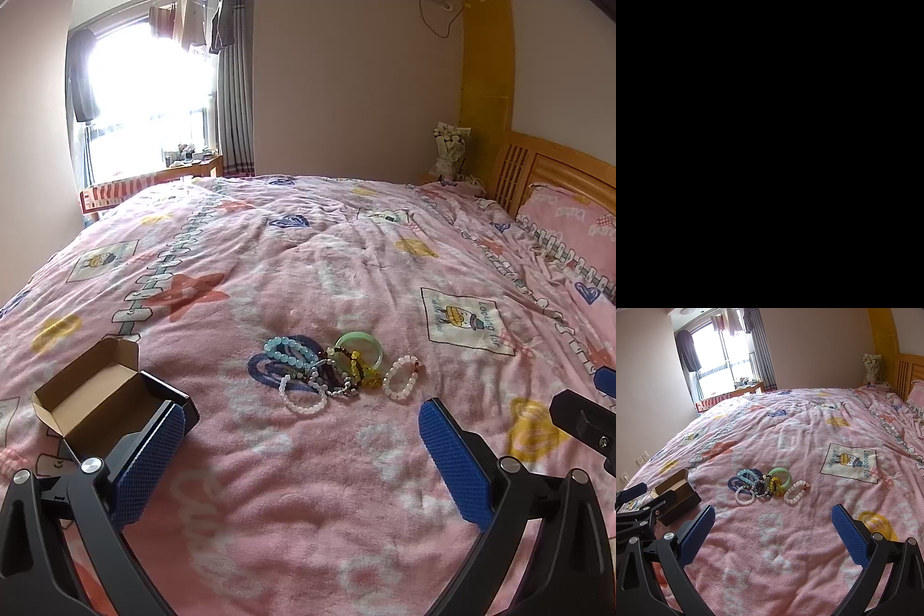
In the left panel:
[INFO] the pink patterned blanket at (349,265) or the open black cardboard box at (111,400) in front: open black cardboard box
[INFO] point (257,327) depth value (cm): 45.6
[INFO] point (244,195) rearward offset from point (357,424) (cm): 74.4
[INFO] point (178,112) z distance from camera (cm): 207.3
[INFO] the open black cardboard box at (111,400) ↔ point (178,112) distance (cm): 280.7
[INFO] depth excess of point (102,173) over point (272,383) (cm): 181.5
